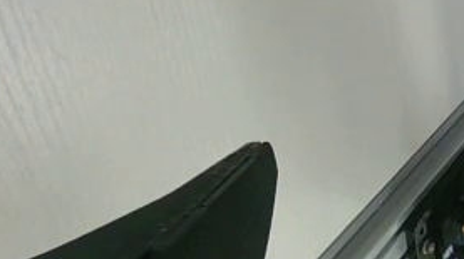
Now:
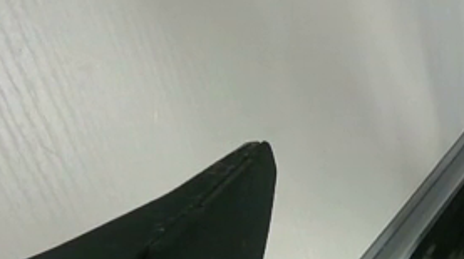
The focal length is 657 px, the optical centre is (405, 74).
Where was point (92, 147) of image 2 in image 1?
[99, 66]
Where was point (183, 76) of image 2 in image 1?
[194, 2]
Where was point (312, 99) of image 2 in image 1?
[320, 45]
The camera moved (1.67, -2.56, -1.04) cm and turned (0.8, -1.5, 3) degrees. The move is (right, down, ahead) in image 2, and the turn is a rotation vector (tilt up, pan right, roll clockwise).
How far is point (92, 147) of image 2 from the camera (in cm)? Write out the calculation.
Match in image 1: (99, 66)
Lens distortion: small
With the camera's turn undone = (99, 66) rotated by (-0.8, 1.5, -3) degrees = (120, 91)
Parallax in y = 91 - 147 = -56 px
Pixels from centre = 91 - 74 = 17 px
Depth = (focal length * move down - pixels from centre * move ahead) / parallax = (657 * (-2.56) - 17 * (-1.04)) / (-56) = (-1681.92 - (-17.68)) / (-56) = -1664.24 / (-56) = 29.7 cm
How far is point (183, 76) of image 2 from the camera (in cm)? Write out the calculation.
Match in image 1: (194, 2)
Lens distortion: small
With the camera's turn undone = (194, 2) rotated by (-0.8, 1.5, -3) degrees = (210, 22)
Parallax in y = 22 - 76 = -54 px
Pixels from centre = 22 - 74 = -52 px
Depth = (focal length * move down - pixels from centre * move ahead) / parallax = (657 * (-2.56) - (-52) * (-1.04)) / (-54) = (-1681.92 - 54.08) / (-54) = -1736 / (-54) = 32.1 cm
